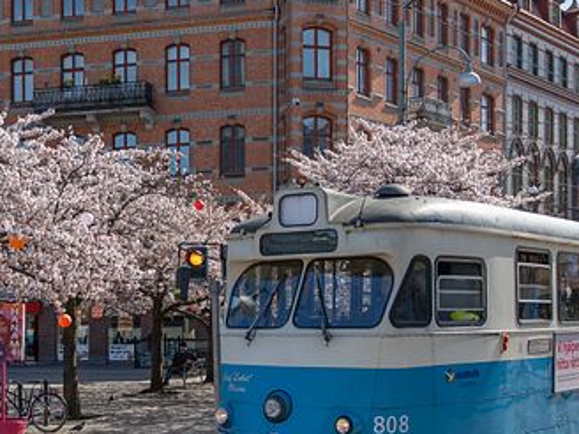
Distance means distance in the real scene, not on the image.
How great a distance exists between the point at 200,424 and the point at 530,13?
127 feet

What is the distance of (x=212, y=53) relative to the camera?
40.6m

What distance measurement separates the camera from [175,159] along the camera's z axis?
37752 millimetres

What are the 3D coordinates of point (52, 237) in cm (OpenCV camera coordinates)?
(-362, 31, 1768)

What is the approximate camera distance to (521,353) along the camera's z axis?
41.5ft

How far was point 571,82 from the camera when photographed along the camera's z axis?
196 feet

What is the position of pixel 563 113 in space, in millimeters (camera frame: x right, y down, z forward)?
(13410, -5099, 58366)

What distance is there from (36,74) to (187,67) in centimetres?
587

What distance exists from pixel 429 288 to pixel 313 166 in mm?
19440

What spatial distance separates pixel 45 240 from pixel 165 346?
24.3 m

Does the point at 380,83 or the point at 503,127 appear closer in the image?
the point at 380,83

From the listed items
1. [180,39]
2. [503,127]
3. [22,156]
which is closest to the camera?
[22,156]

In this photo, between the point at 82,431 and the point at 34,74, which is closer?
the point at 82,431

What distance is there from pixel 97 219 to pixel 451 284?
11.8 metres

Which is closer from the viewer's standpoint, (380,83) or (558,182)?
(380,83)

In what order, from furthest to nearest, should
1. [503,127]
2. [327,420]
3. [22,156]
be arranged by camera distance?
[503,127]
[22,156]
[327,420]

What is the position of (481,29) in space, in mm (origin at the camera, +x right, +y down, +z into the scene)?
(8115, -8001, 50063)

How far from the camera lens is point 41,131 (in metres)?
20.4

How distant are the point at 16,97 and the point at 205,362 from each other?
48.1ft

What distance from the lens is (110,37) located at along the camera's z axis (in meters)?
41.8

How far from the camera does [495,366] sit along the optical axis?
12.1 meters

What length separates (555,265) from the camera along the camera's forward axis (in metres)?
13.4

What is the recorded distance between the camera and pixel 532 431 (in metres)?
13.0
